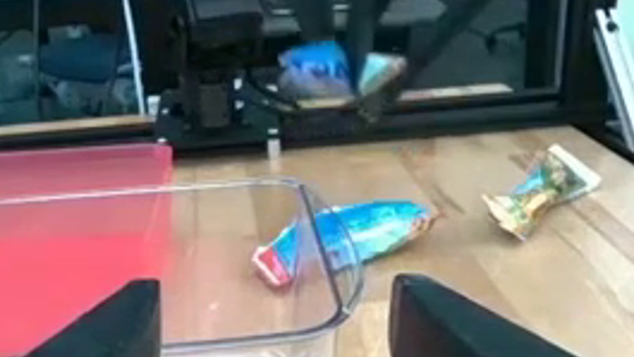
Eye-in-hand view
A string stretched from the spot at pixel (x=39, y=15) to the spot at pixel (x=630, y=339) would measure 83.8 cm.
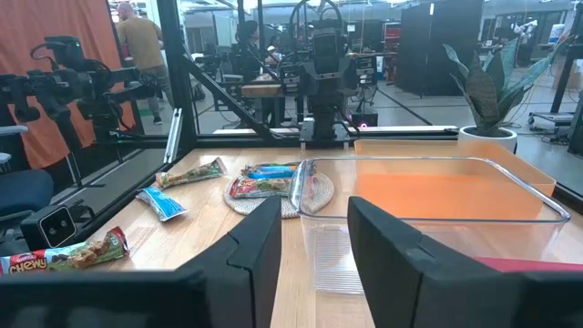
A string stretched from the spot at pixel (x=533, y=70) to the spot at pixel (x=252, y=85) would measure 162.1 cm.
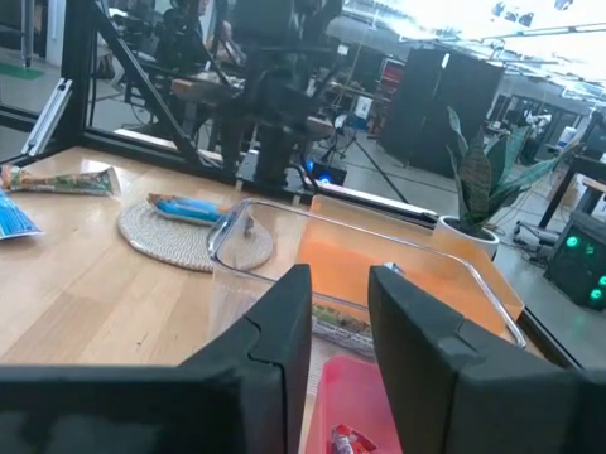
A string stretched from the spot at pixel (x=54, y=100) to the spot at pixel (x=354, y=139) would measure 460.0 cm.
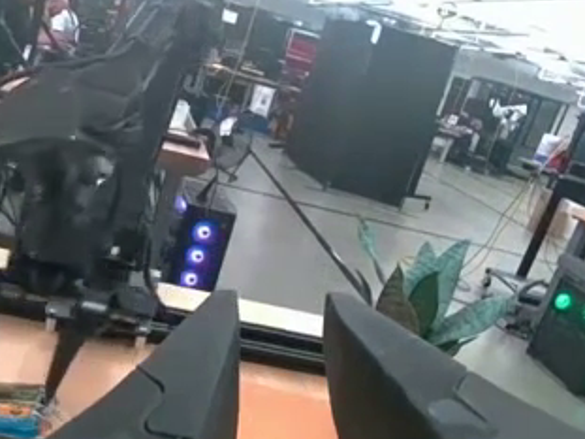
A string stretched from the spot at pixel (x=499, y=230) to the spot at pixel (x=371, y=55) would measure 169.5 cm.
